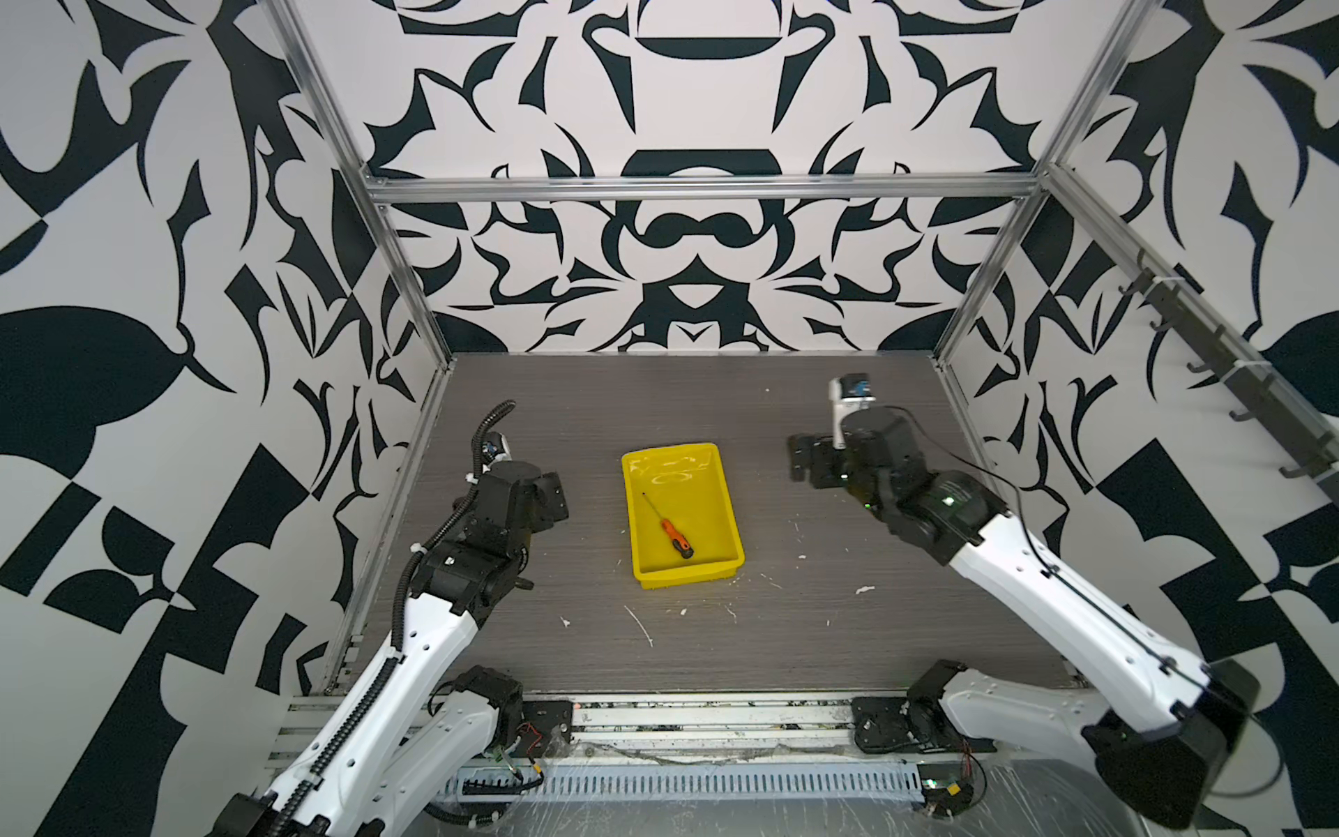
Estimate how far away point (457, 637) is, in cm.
50.6
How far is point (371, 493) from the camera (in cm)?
100.8
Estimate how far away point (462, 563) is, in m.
0.53
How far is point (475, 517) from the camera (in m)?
0.57
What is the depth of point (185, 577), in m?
0.61
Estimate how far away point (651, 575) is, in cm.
83.1
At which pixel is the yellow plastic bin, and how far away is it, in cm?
(685, 528), 94.6 cm
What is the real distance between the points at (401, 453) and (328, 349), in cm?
31.1
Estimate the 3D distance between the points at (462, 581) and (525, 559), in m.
0.09
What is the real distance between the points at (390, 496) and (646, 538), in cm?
53.9
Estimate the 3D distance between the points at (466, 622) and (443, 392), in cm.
80.4
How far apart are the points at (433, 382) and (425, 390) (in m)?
0.03
